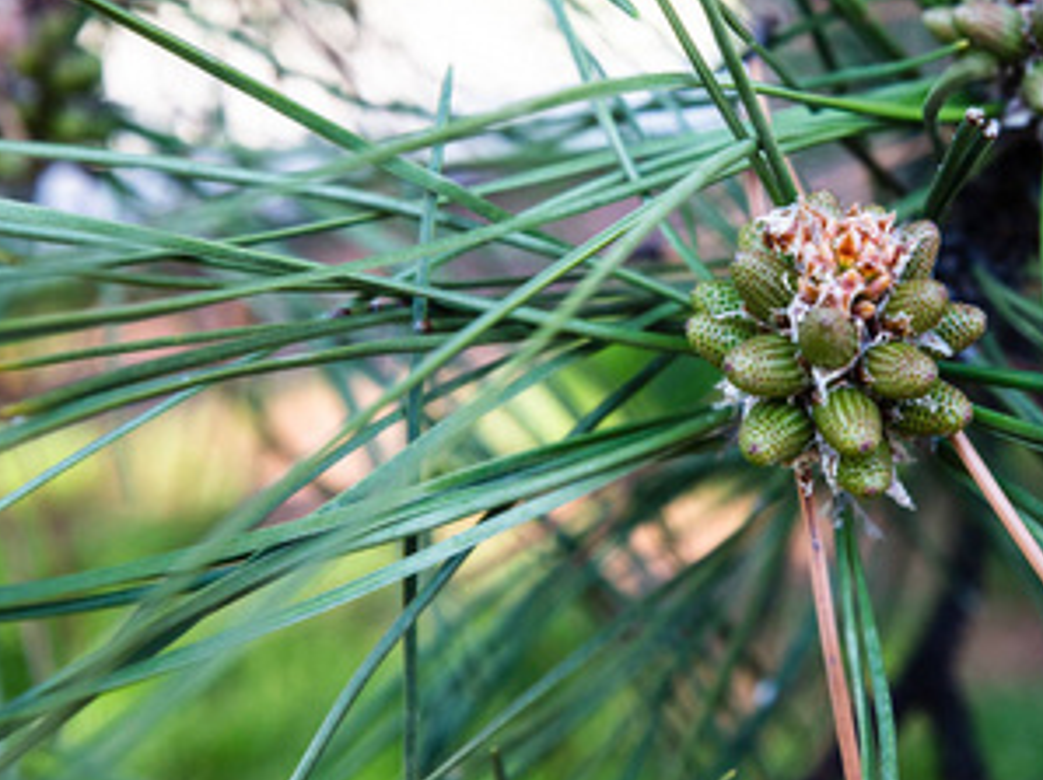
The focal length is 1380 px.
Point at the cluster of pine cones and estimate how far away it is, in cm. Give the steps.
Position in the image: (834, 341)
Edges: (792, 204), (904, 501)
Apparent size = √((904 - 792)² + (501 - 204)²) = 317 px
Physical size ≈ 3.6 cm
Depth = focal length · physical size / apparent size = 1380 · 3.6 / 317 = 15.7 cm
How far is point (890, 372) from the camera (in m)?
0.15
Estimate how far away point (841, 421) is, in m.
0.15
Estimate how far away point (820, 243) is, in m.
0.16
